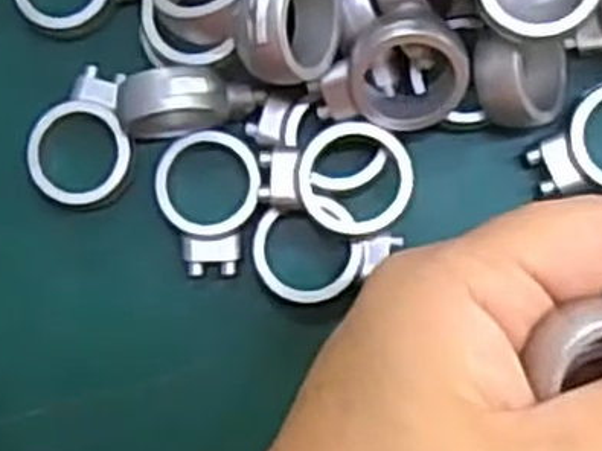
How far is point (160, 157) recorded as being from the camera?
251 millimetres

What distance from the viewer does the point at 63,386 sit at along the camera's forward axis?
0.847 ft

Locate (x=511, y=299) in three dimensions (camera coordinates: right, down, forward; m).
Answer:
(0.038, 0.013, 0.197)

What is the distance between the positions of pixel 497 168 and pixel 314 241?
48 millimetres

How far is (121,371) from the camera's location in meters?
0.257

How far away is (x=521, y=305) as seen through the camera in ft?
0.651

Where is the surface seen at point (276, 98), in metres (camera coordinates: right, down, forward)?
(-0.006, -0.030, 0.250)

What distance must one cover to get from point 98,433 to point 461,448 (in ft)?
0.351

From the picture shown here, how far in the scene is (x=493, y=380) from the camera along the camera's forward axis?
193 millimetres

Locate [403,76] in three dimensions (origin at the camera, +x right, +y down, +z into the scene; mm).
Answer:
(23, -35, 249)

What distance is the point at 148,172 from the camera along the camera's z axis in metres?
0.252

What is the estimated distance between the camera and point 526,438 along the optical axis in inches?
7.30

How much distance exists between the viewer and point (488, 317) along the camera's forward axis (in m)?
0.196

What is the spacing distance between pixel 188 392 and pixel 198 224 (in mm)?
42

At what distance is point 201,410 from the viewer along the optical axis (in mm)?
258
